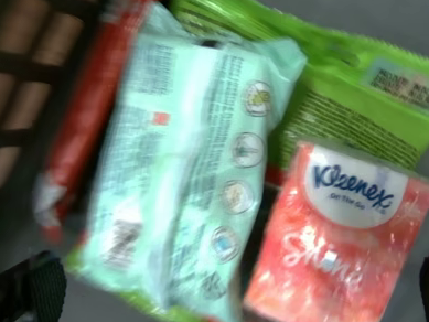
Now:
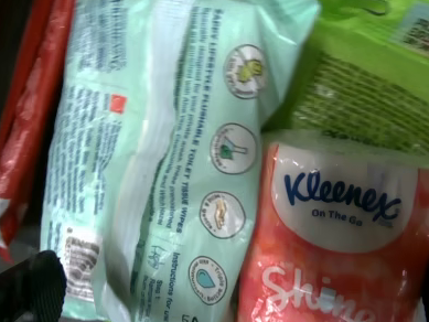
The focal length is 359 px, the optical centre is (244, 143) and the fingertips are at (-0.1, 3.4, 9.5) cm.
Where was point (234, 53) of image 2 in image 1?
[251, 86]
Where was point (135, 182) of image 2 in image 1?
[173, 174]
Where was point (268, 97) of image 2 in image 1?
[272, 116]
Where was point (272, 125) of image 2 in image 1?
[272, 136]
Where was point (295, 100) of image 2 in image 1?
[287, 122]
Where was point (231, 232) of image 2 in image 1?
[243, 208]
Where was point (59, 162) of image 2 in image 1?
[110, 160]
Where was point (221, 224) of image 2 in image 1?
[237, 203]
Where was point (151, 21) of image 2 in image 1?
[192, 63]
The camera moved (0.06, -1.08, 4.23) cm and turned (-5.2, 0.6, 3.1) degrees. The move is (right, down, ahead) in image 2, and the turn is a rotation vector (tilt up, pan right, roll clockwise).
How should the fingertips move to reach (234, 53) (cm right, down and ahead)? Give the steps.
Match in image 1: (251, 86)
Lens distortion: small
With the camera's turn undone = (251, 86) rotated by (5.2, -0.6, -3.1) degrees = (243, 52)
Disparity in x = 243 − 234 = 9 px, too small to triangulate
Depth by eye ≈ 9.6 cm
Right of the camera = (x − centre x) × depth ÷ focal length = (234 − 244) × 9.6 ÷ 359 = -0.3 cm
Down from the camera = (y − centre y) × depth ÷ focal length = (53 − 143) × 9.6 ÷ 359 = -2.4 cm
Offset = (right, down, depth) − fingertips = (-0.3, -2.4, 9.6) − (-0.1, 3.4, 9.5) = (-0.2, -5.8, 0.1) cm
Is that point where the fingertips would close? no
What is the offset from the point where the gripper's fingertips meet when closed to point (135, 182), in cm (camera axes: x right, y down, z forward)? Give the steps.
Match in image 1: (173, 174)
Lens distortion: small
With the camera's turn undone = (173, 174) rotated by (5.2, -0.6, -3.1) degrees = (170, 145)
Disparity in y = 145 − 182 = -37 px
Pixels from centre = 145 − 143 = 2 px
Depth = (focal length × move down − pixels from centre × move ahead) ÷ disparity = (359 × (-1.08) − 2 × 4.23) ÷ (-37) = (-387.72 − 8.46) ÷ (-37) = -396.18 ÷ (-37) = 10.7 cm
Right of the camera = (x − centre x) × depth ÷ focal length = (135 − 244) × 10.7 ÷ 359 = -3.2 cm
Down from the camera = (y − centre y) × depth ÷ focal length = (182 − 143) × 10.7 ÷ 359 = 1.2 cm
Offset = (right, down, depth) − fingertips = (-3.2, 1.2, 10.7) − (-0.1, 3.4, 9.5) = (-3.1, -2.2, 1.2) cm
Is that point where the fingertips would close? no
